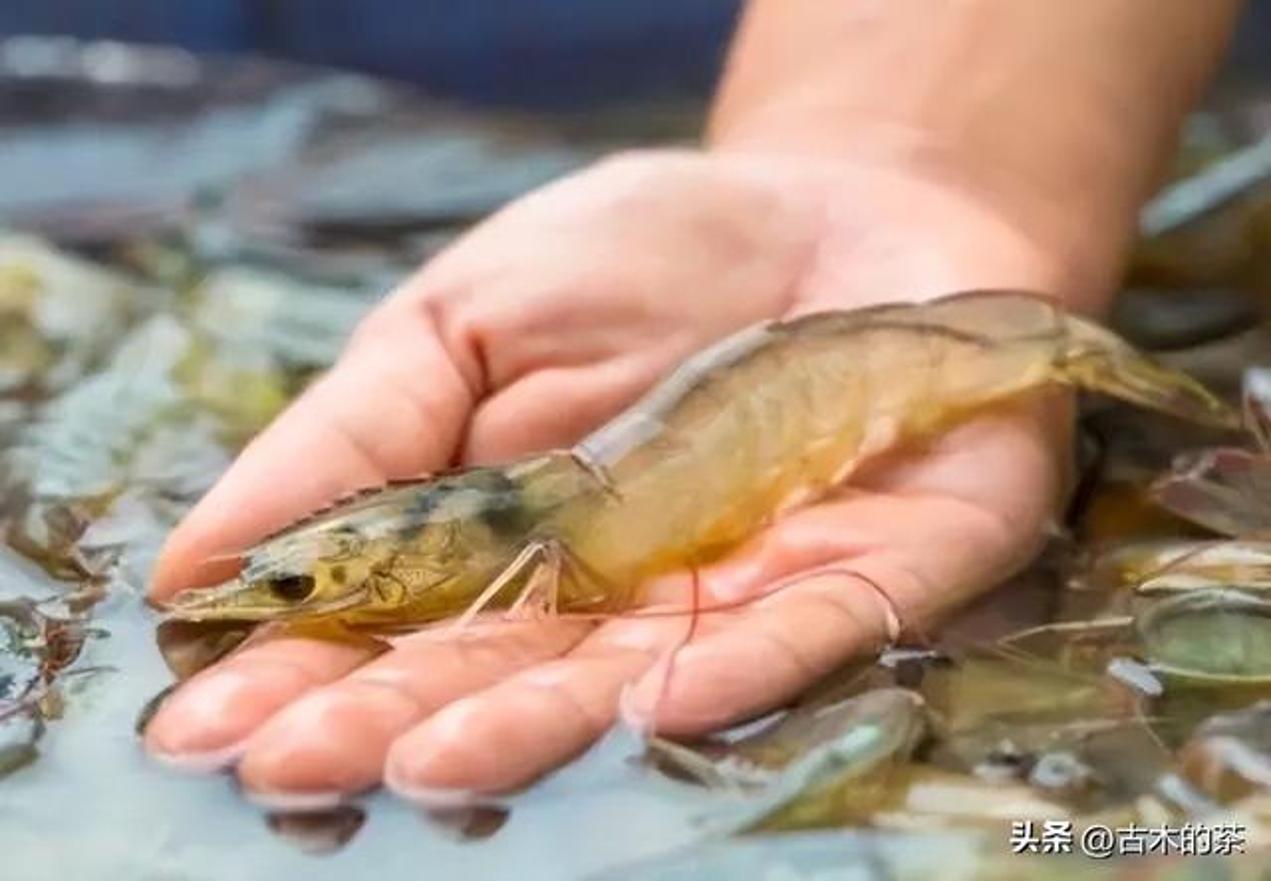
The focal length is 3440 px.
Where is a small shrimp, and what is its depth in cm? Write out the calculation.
Location: (684, 467)
Endpoints: (175, 618), (1121, 340)
Apparent size = sqrt((1121 - 175)**2 + (618 - 340)**2) = 986 px
Actual size ~ 13.5 cm
Depth = focal length * actual size / apparent size = 3440 * 13.5 / 986 = 47.1 cm
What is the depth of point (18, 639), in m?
0.466
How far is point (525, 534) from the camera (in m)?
0.450
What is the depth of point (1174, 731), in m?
0.425
